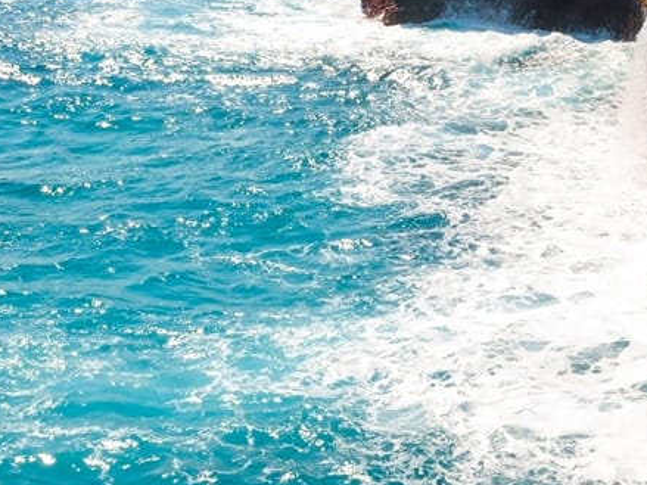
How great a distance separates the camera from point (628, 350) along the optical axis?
11.5 m

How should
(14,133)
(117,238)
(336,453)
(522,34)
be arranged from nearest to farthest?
(336,453), (117,238), (14,133), (522,34)

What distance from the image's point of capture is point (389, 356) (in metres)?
12.1

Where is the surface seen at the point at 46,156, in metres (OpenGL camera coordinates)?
(-4.23, 1.35, -19.39)

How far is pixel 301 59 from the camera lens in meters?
24.1

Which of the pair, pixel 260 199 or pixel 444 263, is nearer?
pixel 444 263

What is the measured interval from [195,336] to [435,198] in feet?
15.5

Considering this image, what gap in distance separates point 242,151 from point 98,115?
3507 mm

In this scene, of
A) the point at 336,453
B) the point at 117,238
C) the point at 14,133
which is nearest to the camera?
the point at 336,453

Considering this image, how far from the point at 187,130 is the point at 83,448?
9999 mm

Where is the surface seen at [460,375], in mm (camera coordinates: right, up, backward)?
(1303, -1260, -11485)

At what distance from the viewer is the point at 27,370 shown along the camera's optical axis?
41.2 feet

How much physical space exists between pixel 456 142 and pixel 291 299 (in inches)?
235

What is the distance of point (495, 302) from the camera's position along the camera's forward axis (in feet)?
42.8

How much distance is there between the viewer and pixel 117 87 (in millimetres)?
22917

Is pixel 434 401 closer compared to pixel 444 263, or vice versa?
pixel 434 401

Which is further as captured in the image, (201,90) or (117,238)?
(201,90)

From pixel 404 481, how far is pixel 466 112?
11.2m

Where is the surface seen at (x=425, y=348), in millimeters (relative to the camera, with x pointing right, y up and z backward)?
(1025, -1065, -12177)

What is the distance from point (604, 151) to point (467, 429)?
8.46m

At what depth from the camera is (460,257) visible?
571 inches

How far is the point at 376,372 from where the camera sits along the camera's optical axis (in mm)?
11782

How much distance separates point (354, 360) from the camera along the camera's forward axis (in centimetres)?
1213
